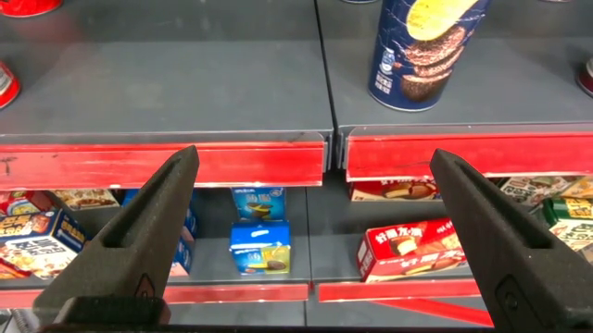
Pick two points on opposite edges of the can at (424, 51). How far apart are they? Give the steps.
True size ~ 6.5 cm
Edges: (375, 42), (458, 57)
Size in the image = sqrt((458 - 375)**2 + (57 - 42)**2) = 84 px
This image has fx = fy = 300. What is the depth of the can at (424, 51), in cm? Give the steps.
Distance = focal length * true size / size in the image = 300 * 6.5 / 84 = 23.2 cm
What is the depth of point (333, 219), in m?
0.671
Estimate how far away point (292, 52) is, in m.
0.325
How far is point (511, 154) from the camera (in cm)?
26.4
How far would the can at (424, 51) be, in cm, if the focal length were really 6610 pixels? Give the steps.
Distance = focal length * true size / size in the image = 6610 * 6.5 / 84 = 511.5 cm
